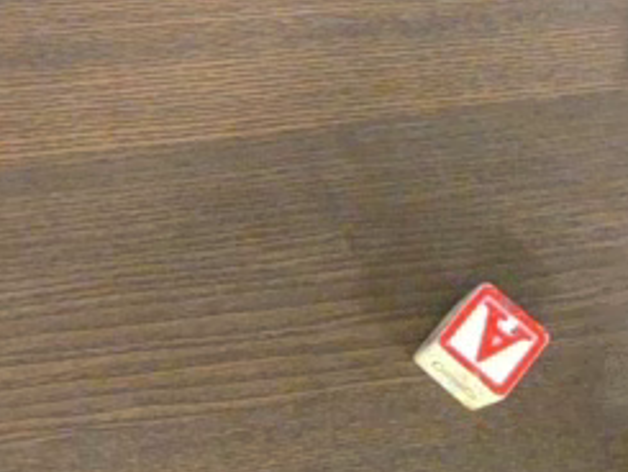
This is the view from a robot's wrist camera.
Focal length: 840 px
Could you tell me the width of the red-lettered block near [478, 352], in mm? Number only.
32

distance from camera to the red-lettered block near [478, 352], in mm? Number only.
279

